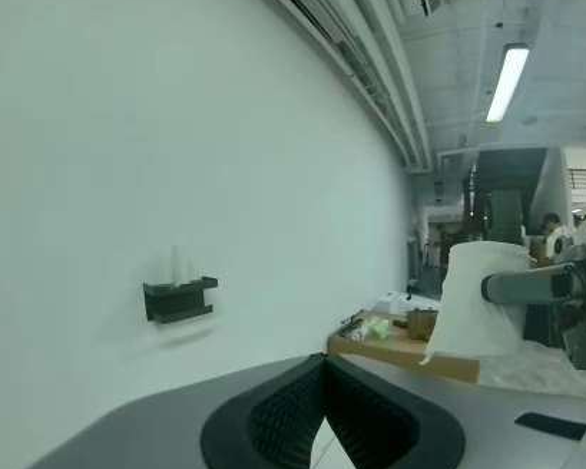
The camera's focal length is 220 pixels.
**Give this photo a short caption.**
A robot gripper's view of a white wall with a small black holder, beside a cluttered indoor workspace.

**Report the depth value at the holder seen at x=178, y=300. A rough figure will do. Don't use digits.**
Fifty-five centimetres

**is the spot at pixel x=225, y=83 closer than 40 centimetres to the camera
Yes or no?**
No

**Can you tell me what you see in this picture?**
I see my dark gripper at the bottom, a white wall with a black holder carrying a white cylinder, and to the right a cardboard box of items, a white container, part of a robot arm and a person in the background.

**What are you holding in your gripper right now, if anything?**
Nothing

